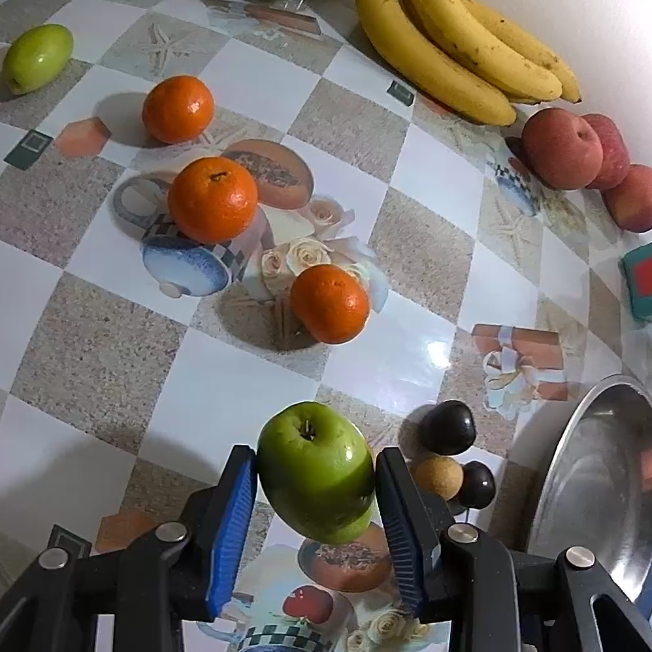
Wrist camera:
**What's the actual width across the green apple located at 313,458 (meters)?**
0.033 m

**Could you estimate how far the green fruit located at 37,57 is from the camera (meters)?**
0.133 m

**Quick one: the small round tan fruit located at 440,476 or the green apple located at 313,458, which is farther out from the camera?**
The small round tan fruit

